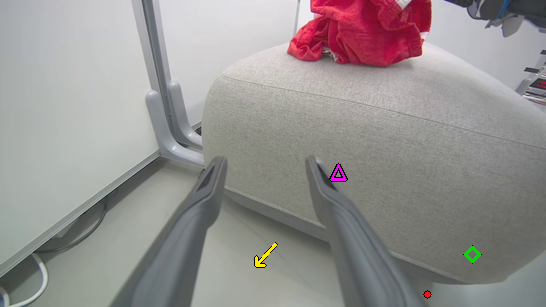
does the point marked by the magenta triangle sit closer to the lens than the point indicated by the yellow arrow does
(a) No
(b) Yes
b

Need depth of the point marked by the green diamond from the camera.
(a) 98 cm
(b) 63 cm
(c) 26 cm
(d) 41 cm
c

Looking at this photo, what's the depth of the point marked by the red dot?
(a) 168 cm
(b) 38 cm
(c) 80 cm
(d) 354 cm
b

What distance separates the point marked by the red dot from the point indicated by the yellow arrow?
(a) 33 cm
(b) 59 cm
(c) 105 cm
a

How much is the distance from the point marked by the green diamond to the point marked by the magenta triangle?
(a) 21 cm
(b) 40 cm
a

